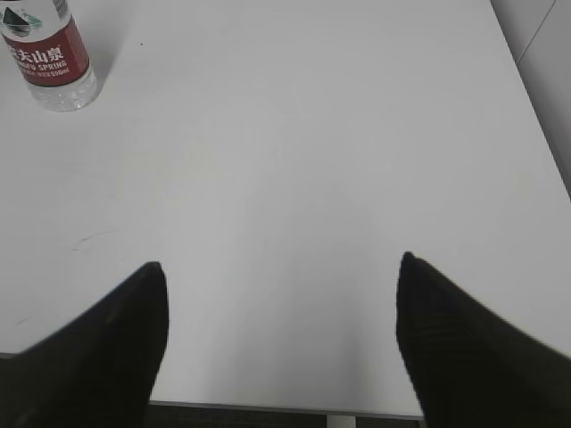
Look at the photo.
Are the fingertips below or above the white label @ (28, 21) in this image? below
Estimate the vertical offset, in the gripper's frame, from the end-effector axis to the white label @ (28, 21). up 5.7 centimetres
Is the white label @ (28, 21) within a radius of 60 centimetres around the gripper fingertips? yes
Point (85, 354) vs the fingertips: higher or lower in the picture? lower
